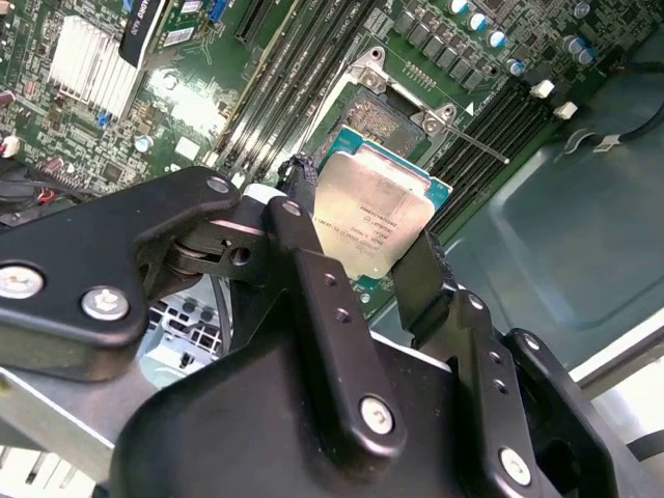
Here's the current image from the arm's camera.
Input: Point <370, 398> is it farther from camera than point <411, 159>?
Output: No.
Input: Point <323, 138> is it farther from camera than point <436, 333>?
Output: Yes.
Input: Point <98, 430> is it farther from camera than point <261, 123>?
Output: No.
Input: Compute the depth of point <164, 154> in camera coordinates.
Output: About 0.271 m.
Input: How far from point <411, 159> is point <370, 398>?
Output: About 0.222 m.
